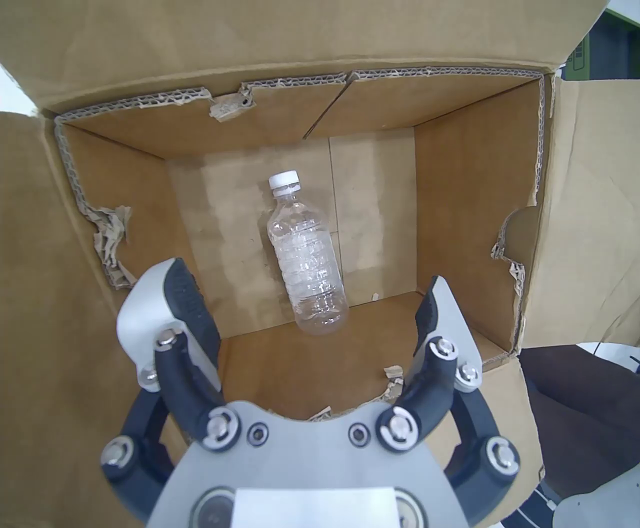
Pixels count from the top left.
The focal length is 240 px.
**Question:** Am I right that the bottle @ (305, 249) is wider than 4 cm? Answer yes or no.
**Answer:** yes

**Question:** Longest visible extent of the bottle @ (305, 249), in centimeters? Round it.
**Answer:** Estimated 18 cm.

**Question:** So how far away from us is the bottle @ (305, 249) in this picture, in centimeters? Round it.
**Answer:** It's roughly 26 cm from the lens.

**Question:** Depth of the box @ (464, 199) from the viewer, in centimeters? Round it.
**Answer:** I'd say 24 cm.

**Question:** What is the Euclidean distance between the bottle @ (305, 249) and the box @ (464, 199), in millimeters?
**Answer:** approx 173 mm

